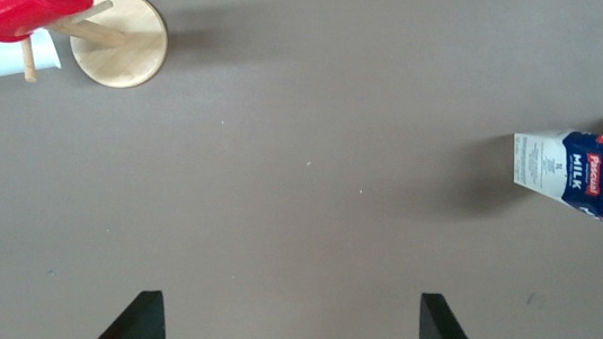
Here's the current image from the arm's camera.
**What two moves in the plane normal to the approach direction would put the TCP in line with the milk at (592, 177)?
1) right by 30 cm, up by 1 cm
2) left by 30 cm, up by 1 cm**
1

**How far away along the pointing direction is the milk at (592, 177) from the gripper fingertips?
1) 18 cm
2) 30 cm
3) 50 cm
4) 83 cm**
2

